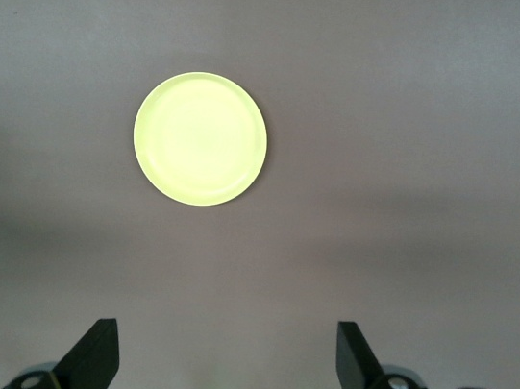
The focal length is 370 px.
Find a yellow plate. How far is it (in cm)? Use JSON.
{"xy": [199, 126], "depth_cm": 52.6}
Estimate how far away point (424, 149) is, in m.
0.533
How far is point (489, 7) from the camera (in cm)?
48.8
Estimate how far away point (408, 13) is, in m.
0.492
